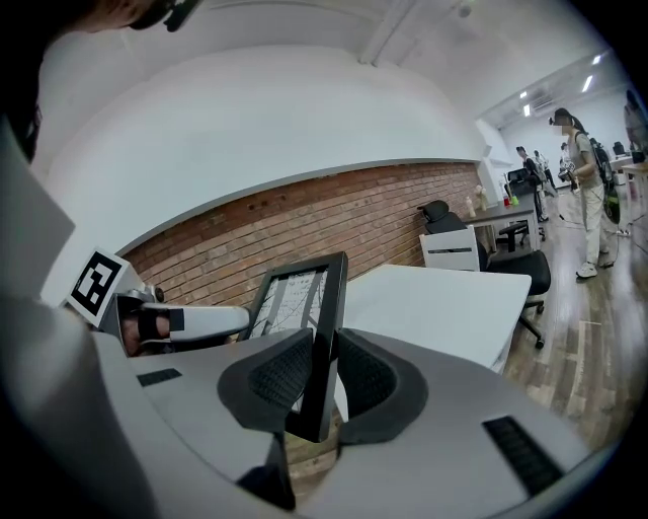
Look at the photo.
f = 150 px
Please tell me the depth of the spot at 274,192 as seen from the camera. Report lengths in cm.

86.5 centimetres

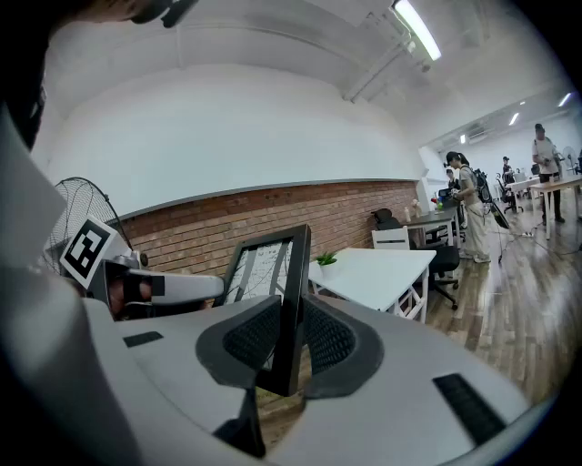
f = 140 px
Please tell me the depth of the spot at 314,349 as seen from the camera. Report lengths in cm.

8.3 centimetres

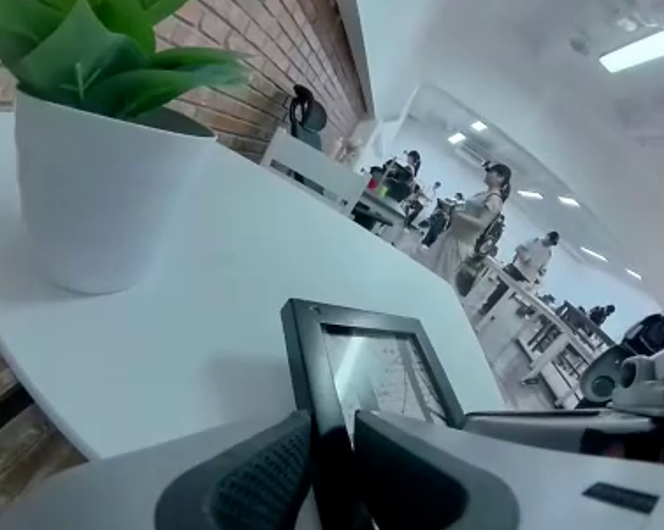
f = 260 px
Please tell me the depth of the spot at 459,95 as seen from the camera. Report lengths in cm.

253.6 centimetres

